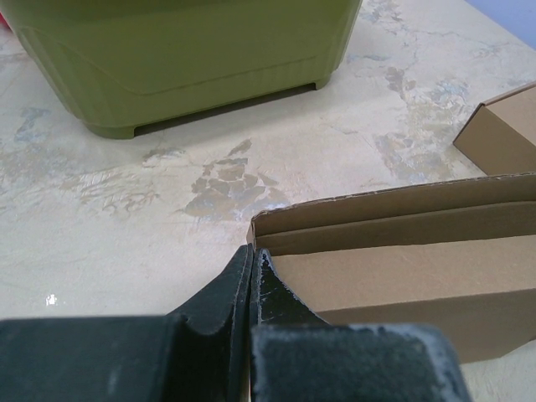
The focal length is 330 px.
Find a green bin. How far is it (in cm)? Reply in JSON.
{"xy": [129, 64], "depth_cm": 28.2}
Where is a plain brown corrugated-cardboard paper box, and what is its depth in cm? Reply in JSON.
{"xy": [440, 255], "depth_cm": 16.1}
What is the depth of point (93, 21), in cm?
24.1
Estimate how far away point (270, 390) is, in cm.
3.0
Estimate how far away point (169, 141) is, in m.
0.36
